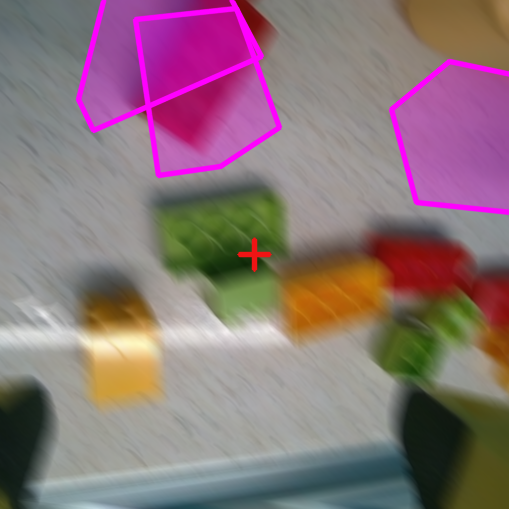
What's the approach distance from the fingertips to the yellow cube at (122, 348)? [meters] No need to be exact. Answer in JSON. {"value_m": 0.08}
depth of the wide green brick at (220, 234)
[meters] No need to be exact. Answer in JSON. {"value_m": 0.21}
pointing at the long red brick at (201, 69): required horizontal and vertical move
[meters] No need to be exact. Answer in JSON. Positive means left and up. {"left_m": 0.01, "up_m": 0.06}
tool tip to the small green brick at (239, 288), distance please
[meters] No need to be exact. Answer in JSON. {"value_m": 0.10}
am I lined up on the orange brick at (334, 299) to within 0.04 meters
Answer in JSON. {"value": false}
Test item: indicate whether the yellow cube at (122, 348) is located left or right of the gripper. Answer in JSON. {"value": "left"}
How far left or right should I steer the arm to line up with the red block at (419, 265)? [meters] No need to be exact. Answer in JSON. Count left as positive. {"left_m": -0.12}
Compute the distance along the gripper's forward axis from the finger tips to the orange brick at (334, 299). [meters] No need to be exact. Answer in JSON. {"value_m": 0.13}
